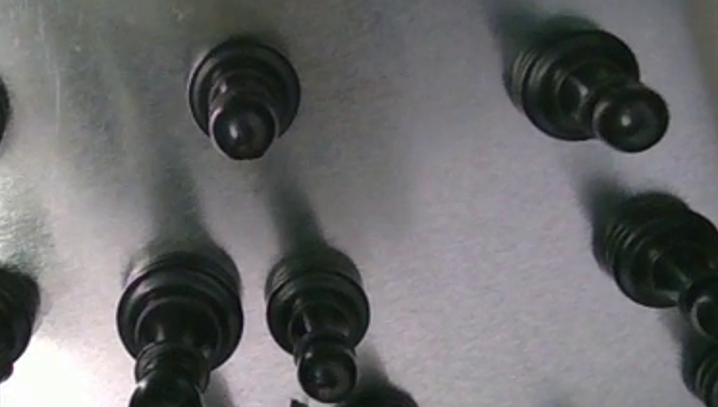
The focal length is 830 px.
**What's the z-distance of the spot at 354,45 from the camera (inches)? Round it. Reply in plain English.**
The range from the camera to the spot at 354,45 is 5 inches.

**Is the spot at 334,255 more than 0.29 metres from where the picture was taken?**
No.

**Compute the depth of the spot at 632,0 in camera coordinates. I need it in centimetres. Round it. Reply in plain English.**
The depth of the spot at 632,0 is 12 centimetres.

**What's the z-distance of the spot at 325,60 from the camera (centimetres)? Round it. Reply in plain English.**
From the viewpoint of this photo, the spot at 325,60 is 12 centimetres away.

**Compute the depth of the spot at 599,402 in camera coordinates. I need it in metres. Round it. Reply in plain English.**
The spot at 599,402 lies at roughly 0.15 metres from the camera.

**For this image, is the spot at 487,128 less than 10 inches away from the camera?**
Yes.

